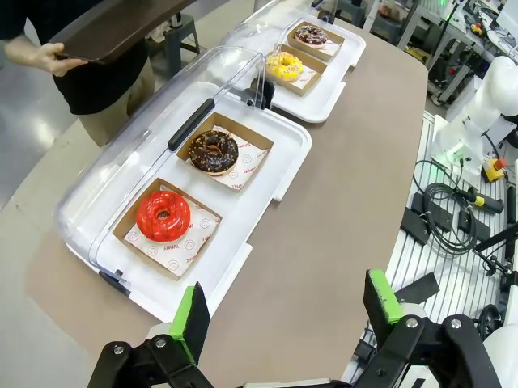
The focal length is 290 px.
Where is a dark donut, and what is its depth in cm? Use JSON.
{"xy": [213, 149], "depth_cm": 54.5}
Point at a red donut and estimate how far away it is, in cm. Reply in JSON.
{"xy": [164, 212], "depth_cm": 48.8}
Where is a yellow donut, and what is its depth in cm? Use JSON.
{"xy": [285, 66], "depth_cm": 67.2}
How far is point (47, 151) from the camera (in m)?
1.484
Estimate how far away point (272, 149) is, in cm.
58.5
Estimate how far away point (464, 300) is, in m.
0.646
